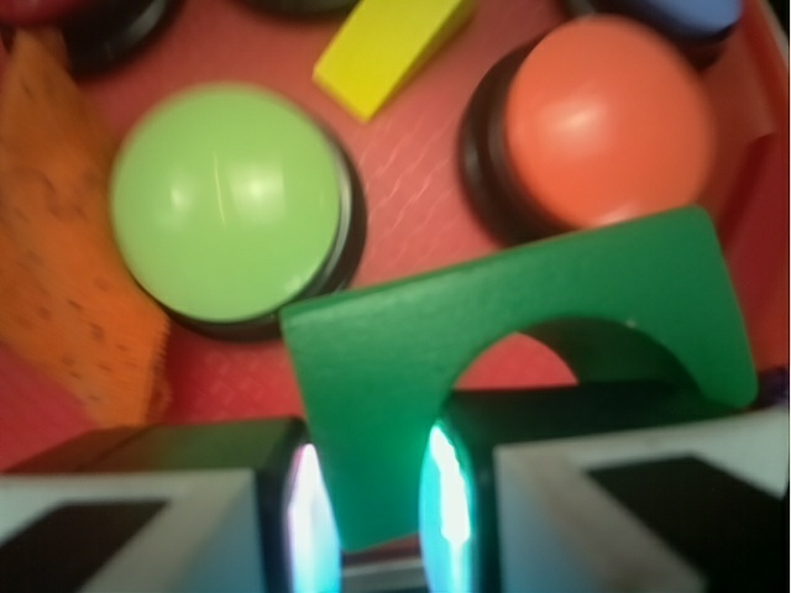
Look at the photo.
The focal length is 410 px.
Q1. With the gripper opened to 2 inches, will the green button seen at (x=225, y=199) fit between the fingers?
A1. No

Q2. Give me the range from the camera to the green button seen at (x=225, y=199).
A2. 0.116 metres

